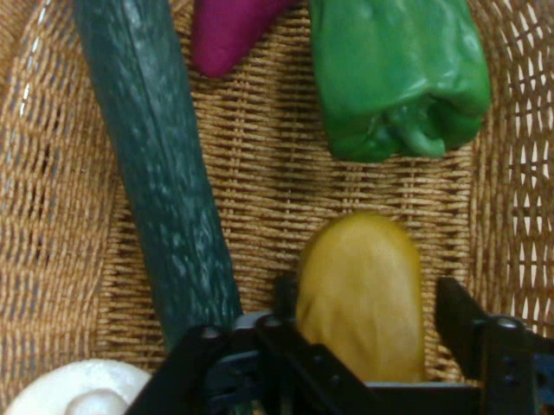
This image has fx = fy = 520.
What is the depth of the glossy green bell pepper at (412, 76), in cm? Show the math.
Real size ≈ 6.2 cm
Endpoints: (316, 82), (488, 73)
Size in the image = √((488 − 316)² + (82 − 73)²) = 172 px
Depth = focal length × real size ÷ size in the image = 520 × 6.2 ÷ 172 = 18.7 cm
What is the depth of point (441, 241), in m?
0.249
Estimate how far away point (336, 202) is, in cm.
25.7
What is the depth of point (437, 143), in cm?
20.7
